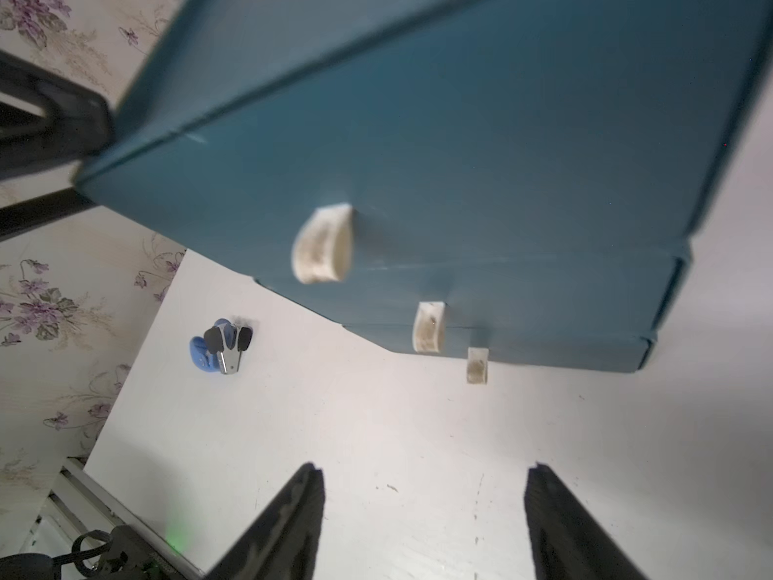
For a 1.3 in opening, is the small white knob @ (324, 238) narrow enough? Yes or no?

yes

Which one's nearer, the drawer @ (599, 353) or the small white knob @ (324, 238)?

the small white knob

